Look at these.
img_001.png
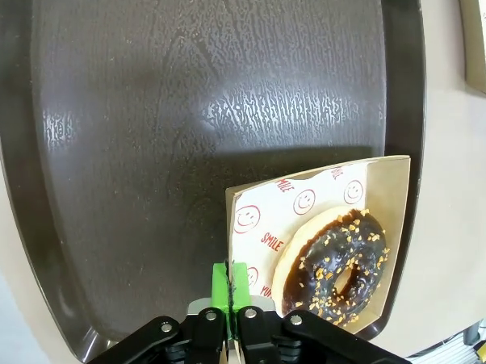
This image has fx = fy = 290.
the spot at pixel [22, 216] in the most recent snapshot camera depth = 16.2 cm
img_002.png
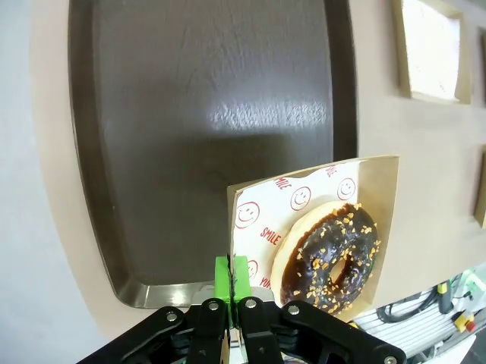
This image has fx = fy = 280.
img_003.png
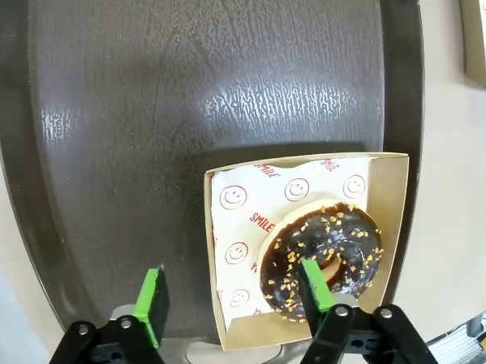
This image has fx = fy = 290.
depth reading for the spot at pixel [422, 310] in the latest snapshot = 28.5 cm
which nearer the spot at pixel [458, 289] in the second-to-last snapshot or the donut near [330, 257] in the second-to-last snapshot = the donut near [330, 257] in the second-to-last snapshot
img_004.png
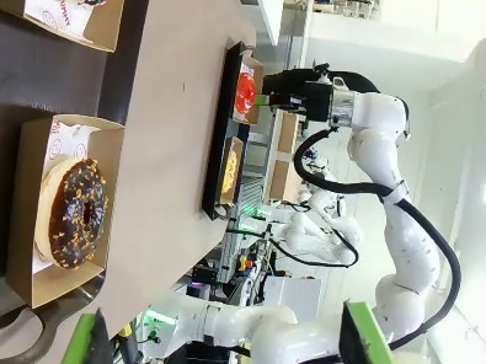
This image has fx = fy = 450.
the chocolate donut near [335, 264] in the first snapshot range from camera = 17.7 cm
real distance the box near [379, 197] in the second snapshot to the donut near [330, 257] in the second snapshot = 6.3 cm
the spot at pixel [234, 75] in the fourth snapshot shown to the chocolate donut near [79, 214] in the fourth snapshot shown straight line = 62.8 cm
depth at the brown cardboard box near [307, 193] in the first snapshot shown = 17.4 cm
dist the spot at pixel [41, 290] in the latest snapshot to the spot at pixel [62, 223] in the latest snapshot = 5.7 cm
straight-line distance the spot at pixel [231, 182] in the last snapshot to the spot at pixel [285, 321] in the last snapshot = 36.9 cm
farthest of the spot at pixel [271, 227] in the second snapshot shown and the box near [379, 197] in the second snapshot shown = the box near [379, 197] in the second snapshot shown
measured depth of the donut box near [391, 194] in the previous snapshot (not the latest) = 19.2 cm
